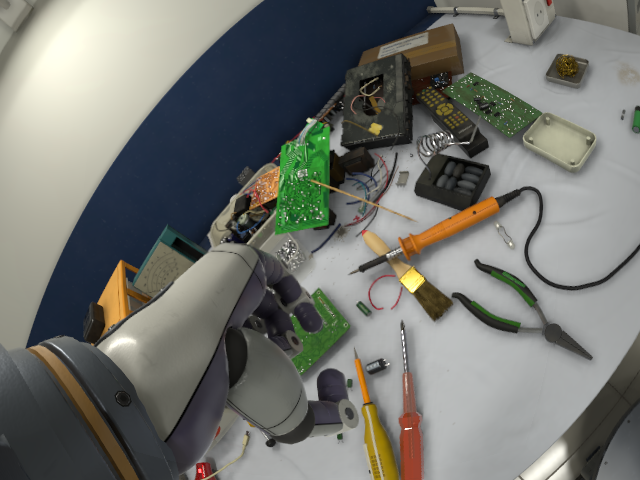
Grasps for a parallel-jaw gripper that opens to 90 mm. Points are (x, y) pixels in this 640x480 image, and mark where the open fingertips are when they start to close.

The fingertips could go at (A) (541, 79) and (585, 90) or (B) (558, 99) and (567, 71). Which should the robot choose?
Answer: A

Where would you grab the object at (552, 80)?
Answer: [[540, 80], [586, 89]]

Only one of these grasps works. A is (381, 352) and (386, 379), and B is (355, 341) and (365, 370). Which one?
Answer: A

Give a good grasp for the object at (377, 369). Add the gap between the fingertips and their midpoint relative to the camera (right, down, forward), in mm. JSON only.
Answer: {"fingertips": [[374, 353], [383, 380]], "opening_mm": 36, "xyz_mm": [69, 148, 327]}

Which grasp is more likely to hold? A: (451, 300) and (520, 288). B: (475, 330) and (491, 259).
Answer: B

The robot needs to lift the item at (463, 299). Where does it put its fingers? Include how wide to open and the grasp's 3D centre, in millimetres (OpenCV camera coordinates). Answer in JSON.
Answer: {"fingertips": [[473, 331], [494, 258]], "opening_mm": 88, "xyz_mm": [181, 59, 296]}

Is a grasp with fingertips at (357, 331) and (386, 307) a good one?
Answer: No

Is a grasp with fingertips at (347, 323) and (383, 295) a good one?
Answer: Yes

